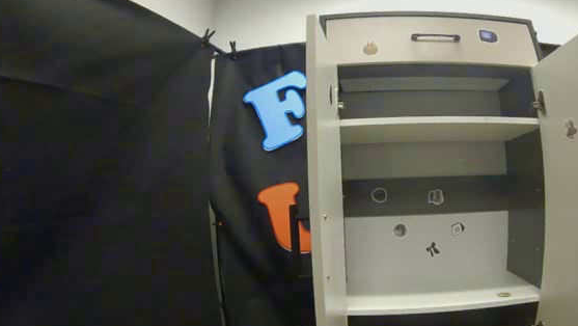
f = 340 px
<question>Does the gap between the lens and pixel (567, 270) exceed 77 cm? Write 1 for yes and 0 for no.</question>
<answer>0</answer>
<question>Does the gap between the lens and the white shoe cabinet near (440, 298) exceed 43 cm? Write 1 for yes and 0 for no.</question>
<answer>1</answer>
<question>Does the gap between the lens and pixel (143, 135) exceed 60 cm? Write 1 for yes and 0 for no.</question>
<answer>1</answer>
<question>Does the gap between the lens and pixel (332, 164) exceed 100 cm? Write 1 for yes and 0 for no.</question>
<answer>0</answer>
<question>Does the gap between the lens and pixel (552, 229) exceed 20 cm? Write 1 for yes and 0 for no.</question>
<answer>1</answer>
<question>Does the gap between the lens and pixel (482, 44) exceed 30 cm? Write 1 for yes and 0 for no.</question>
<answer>1</answer>
